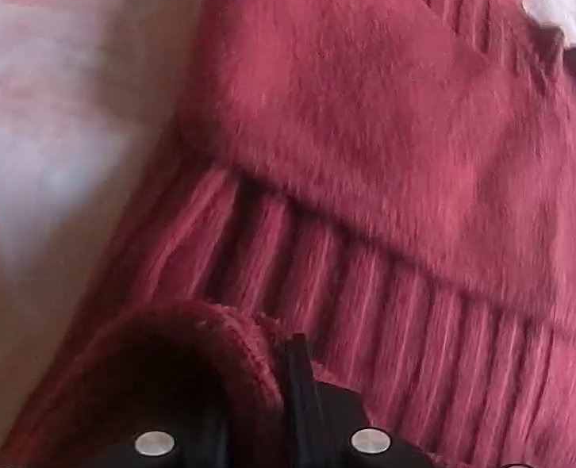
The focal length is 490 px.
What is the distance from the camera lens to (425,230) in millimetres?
208

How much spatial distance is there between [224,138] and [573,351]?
225 mm

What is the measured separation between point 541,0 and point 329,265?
0.371 metres

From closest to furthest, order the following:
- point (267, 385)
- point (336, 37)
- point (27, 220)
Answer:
point (267, 385), point (27, 220), point (336, 37)

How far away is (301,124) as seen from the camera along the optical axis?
189mm

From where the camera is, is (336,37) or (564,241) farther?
(564,241)

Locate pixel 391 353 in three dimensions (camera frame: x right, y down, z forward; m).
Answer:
(0.041, 0.046, 0.184)

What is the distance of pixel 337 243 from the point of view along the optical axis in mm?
186

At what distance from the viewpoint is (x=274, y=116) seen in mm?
182

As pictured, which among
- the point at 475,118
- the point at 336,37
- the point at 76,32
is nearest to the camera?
the point at 76,32

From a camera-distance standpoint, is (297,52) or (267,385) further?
(297,52)

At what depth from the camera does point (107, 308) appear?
0.488ft

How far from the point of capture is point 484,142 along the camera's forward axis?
0.242 m

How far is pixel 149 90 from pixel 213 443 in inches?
5.76

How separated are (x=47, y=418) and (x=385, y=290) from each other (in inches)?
5.19

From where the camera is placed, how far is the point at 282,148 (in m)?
0.181

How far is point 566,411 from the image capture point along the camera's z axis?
229mm

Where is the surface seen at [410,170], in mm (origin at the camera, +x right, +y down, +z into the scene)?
(55, -28, 213)

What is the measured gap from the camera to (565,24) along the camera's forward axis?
15.02 inches

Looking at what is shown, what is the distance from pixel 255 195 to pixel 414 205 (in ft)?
0.247

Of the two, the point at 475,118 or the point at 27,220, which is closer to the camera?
the point at 27,220

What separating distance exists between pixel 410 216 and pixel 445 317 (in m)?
0.046

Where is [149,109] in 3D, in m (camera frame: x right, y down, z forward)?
(-0.054, -0.049, 0.183)
